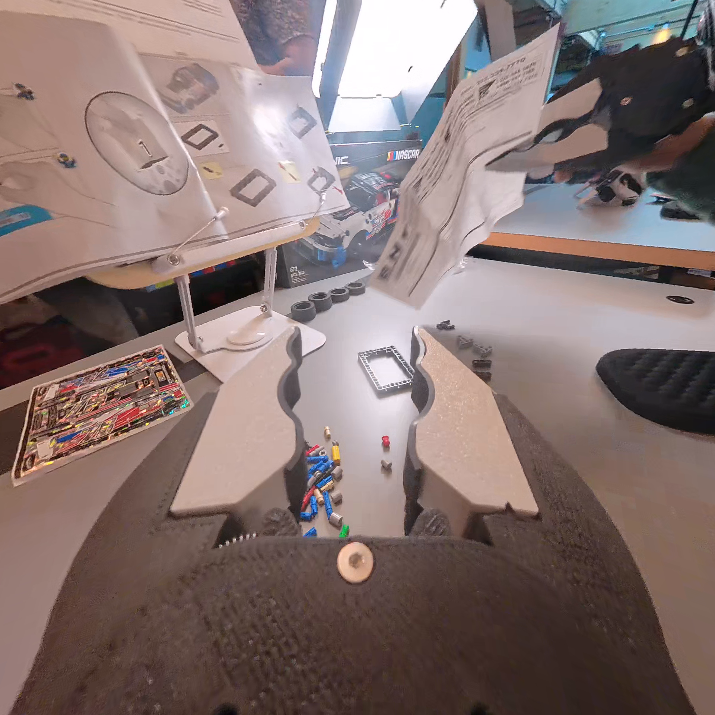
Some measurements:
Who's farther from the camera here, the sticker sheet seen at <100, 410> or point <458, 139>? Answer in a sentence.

Of the sticker sheet seen at <100, 410> and point <458, 139>, the camera is farther from the sticker sheet seen at <100, 410>.

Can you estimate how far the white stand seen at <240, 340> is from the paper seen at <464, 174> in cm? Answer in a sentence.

In the real scene, the paper seen at <464, 174> and the white stand seen at <240, 340> are separated by 37.0 cm, point to point.

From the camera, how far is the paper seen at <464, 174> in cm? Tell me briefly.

The depth of the paper seen at <464, 174> is 29.6 cm.

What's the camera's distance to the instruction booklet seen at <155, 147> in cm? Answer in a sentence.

In camera coordinates, the instruction booklet seen at <155, 147> has a depth of 29.6 cm.

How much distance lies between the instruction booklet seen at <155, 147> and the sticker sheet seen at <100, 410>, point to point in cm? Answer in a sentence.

The 3D distance between the instruction booklet seen at <155, 147> and the sticker sheet seen at <100, 410> comes to 30.4 cm.

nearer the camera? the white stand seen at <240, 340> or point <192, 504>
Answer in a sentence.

Of point <192, 504> and the white stand seen at <240, 340>, the one nearer the lens is point <192, 504>.

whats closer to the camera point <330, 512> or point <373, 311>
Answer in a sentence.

In the depth comparison of point <330, 512> and point <373, 311>, the closer one is point <330, 512>.

